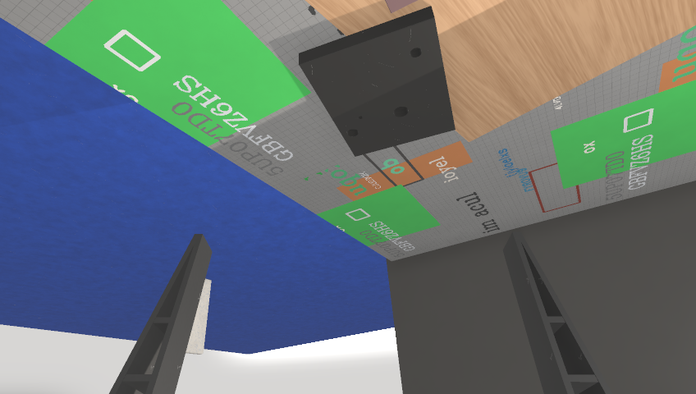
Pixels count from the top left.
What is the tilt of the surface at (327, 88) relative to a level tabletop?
0 deg
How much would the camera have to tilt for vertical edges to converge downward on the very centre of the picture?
60 deg
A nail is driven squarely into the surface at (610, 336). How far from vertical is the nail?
90 deg
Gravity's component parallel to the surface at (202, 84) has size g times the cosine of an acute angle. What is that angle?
90 deg
